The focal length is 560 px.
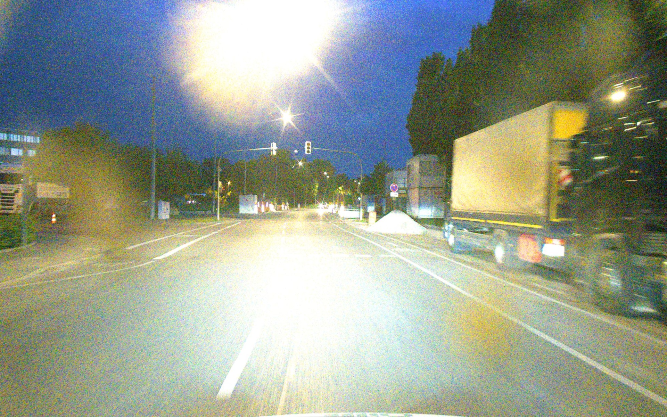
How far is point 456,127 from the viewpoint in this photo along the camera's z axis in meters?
40.0

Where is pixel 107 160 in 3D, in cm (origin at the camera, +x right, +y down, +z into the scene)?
(-1611, -297, 3901)

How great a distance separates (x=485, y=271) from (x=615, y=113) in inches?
218

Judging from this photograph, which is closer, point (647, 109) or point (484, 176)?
point (647, 109)

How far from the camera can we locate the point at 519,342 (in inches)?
254

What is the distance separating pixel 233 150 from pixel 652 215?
142 ft

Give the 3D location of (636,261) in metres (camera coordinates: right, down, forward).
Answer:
(4.33, 0.79, 8.16)

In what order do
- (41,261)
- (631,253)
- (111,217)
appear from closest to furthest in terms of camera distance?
(631,253)
(41,261)
(111,217)

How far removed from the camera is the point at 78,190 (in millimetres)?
38218

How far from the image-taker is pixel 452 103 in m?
40.4

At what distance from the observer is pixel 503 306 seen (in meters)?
8.84

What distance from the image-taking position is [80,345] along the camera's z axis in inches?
248

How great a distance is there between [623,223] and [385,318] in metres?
4.00

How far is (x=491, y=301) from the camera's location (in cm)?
915

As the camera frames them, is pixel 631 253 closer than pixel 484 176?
Yes

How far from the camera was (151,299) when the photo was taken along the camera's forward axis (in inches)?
358

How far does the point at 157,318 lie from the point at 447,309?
4.16 m

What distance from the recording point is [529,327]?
7.16 meters

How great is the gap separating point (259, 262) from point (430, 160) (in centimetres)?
3646

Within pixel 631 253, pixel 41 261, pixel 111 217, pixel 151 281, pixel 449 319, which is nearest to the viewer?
pixel 449 319

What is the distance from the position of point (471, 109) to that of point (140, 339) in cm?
3479

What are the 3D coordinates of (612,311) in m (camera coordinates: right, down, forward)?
(4.24, 1.57, 8.69)

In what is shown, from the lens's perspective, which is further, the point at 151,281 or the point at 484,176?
the point at 484,176
